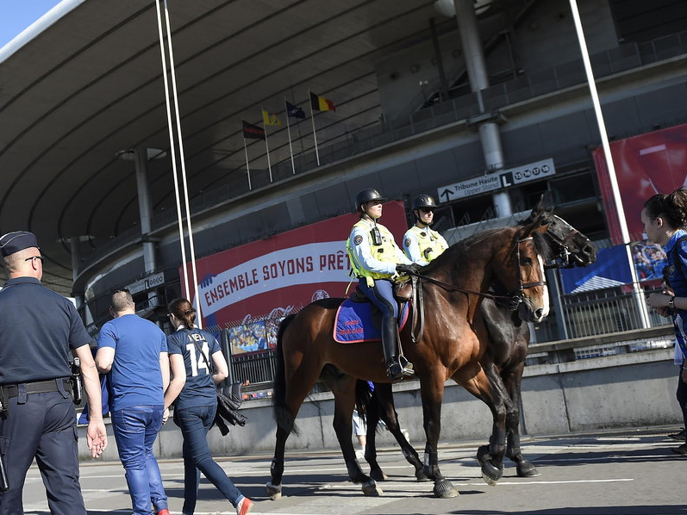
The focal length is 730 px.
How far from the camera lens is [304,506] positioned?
270 inches

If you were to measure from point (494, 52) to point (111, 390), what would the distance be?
30.1 meters

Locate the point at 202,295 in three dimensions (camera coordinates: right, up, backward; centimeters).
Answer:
(-654, -177, -3370)

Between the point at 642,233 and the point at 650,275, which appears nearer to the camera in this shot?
the point at 650,275

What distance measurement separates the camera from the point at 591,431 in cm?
1148

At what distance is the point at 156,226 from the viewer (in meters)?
40.5

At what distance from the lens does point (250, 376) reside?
16275mm

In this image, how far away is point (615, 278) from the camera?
1385 centimetres

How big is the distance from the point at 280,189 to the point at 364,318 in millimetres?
28075

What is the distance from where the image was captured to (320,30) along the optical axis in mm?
31677

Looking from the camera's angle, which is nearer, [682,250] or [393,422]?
[682,250]

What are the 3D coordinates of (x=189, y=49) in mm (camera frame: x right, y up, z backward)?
(-6630, 8940, -31222)

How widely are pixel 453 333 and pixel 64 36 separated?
2637cm

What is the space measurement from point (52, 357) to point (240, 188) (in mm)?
32520

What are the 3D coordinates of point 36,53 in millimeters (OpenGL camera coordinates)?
(-12536, 8329, -29439)

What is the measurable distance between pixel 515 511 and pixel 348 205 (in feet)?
90.8

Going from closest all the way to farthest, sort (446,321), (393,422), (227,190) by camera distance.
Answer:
(446,321) → (393,422) → (227,190)

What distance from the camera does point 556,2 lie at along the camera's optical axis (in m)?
31.4

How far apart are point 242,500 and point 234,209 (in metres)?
31.9

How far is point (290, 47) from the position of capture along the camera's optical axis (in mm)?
32668

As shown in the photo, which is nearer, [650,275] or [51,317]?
[51,317]

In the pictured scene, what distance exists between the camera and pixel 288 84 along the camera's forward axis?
36475 millimetres

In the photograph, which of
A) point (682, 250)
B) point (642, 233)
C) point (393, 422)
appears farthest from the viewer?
point (642, 233)
